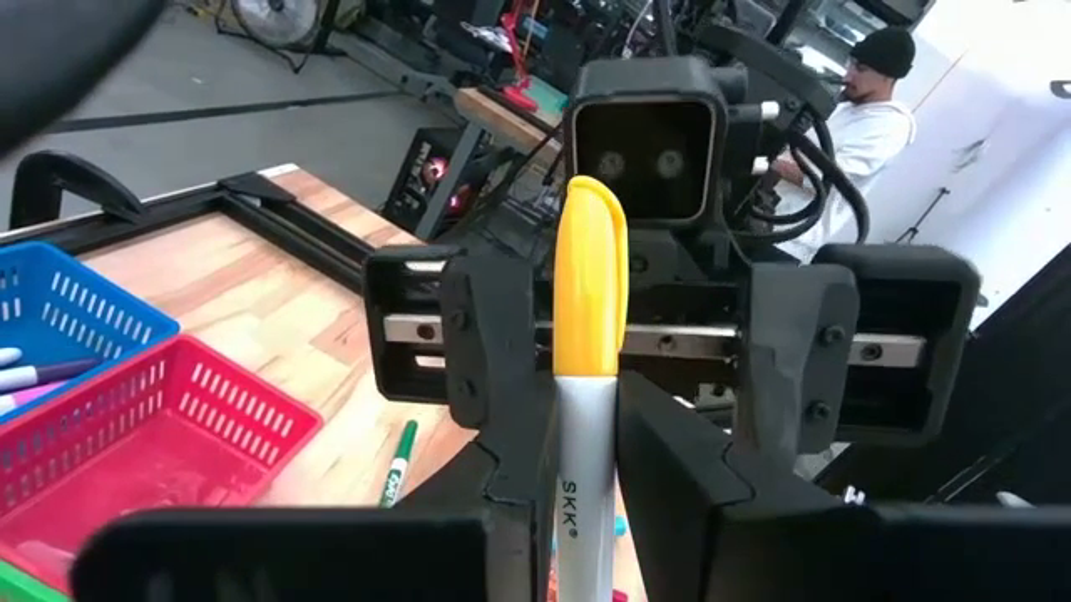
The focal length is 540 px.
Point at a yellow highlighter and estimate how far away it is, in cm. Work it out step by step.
Location: (593, 234)
Edges: (557, 388), (615, 390)
Size in pixels = sqrt((615 - 557)^2 + (390 - 388)^2) = 58 px
True size ≈ 1.1 cm
Distance from the camera = focal length * true size / size in pixels = 540 * 1.1 / 58 = 10.2 cm
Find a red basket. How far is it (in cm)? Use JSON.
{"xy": [176, 433], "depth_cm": 35.8}
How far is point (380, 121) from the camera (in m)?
3.708
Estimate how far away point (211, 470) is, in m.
0.351
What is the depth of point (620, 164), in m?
0.175
